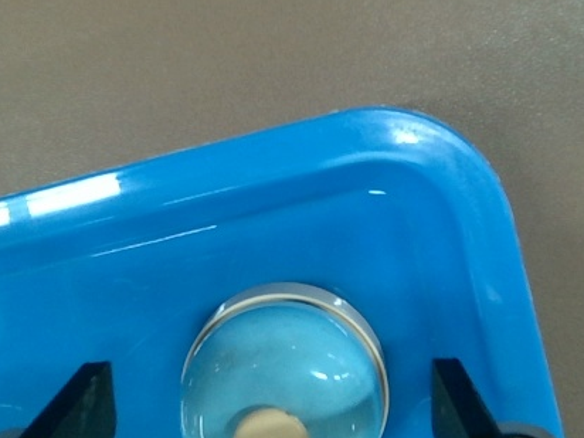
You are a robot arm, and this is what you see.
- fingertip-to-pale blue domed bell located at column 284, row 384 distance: 0.8 inches
